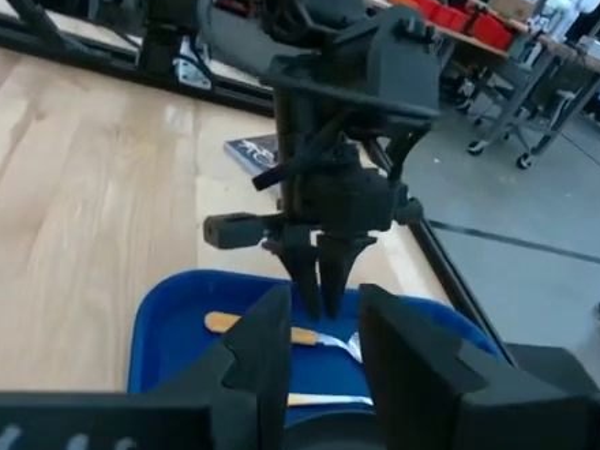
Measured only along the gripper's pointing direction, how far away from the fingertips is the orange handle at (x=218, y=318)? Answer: 8.8 inches
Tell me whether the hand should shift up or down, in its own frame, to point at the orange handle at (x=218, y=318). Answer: down
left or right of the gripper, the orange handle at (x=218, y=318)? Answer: left
